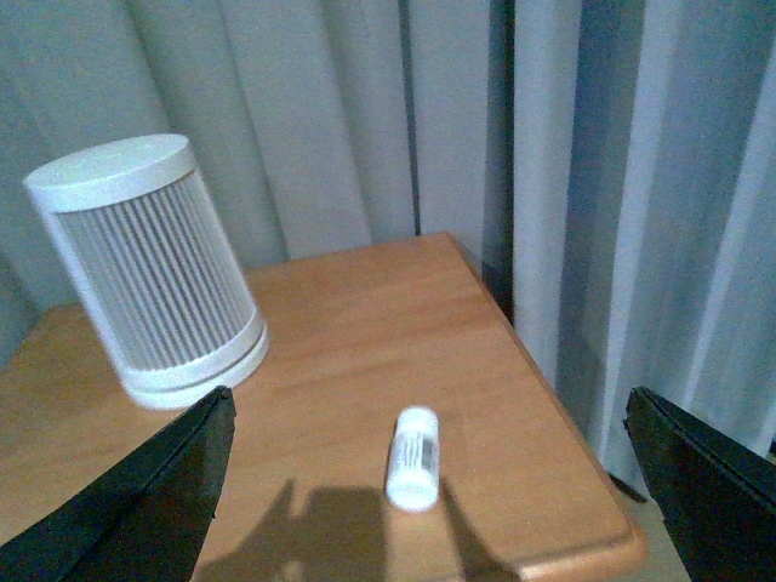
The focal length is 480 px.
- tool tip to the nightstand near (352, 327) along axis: 0.28 m.
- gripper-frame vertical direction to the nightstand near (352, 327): Down.
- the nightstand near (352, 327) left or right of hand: Left.
